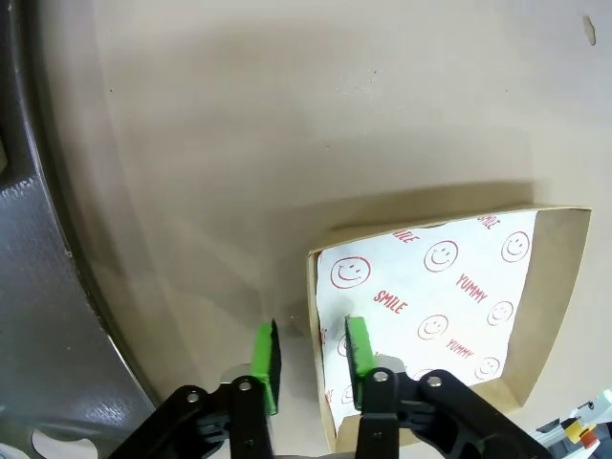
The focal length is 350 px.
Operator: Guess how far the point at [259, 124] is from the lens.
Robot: Looks like 4.9 inches.
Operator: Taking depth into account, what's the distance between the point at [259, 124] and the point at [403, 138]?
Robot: I'd say 2.2 inches.
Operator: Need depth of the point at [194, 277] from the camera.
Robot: Looks like 5.9 inches.
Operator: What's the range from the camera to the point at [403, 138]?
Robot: About 5.2 inches from the camera.
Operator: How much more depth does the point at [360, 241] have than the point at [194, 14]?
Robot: That's about 1.7 inches.
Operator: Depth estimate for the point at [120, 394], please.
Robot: I'd estimate 7.0 inches.
